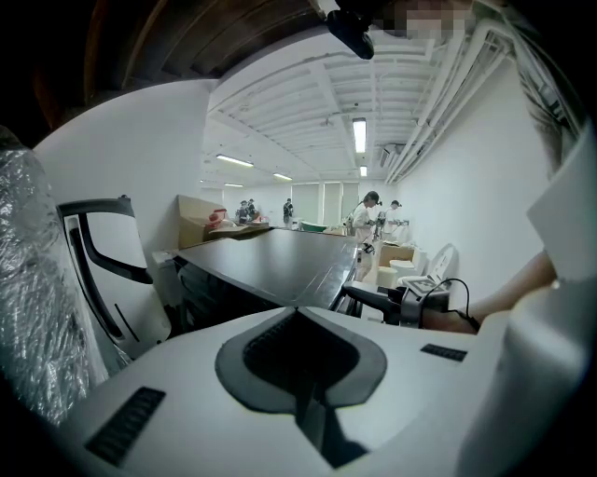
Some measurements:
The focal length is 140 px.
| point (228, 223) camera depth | 36.2 in |
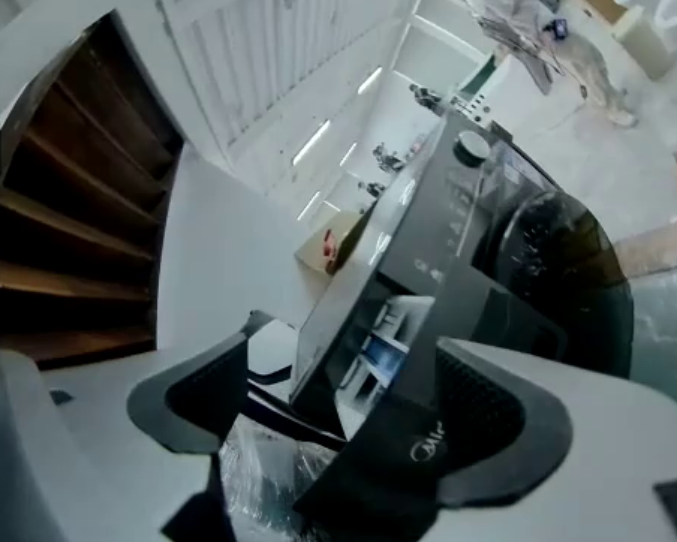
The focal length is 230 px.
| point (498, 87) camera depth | 71.0 in |
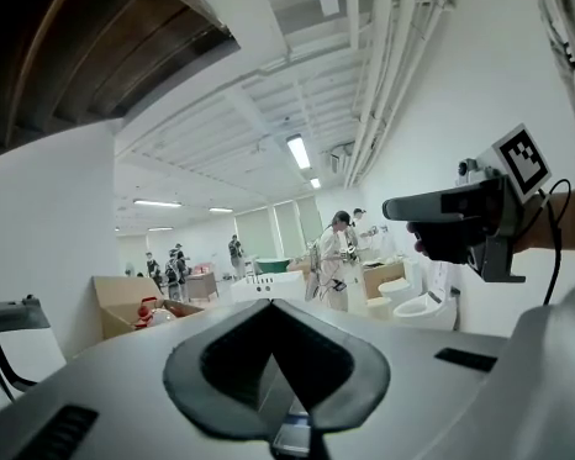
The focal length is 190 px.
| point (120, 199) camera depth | 116.7 in |
